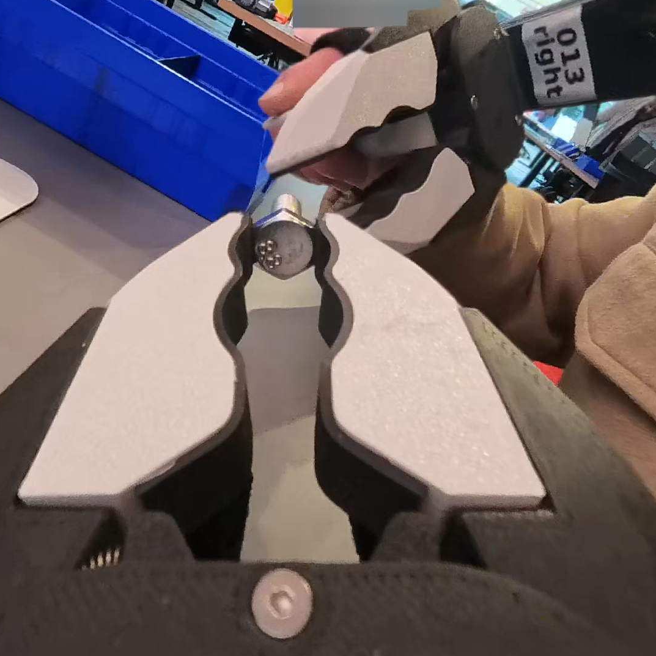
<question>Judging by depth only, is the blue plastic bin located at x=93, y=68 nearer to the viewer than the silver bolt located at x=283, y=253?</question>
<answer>no</answer>
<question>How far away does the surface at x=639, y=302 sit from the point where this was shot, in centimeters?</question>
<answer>approx. 32.5 cm</answer>
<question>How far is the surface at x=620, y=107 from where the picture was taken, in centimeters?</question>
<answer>approx. 317.9 cm</answer>
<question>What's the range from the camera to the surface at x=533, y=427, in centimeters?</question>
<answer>approx. 7.7 cm</answer>
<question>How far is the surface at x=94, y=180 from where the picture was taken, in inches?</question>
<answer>approx. 14.5 in</answer>
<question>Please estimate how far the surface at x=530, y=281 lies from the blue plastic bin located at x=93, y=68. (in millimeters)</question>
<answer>approx. 398 mm</answer>
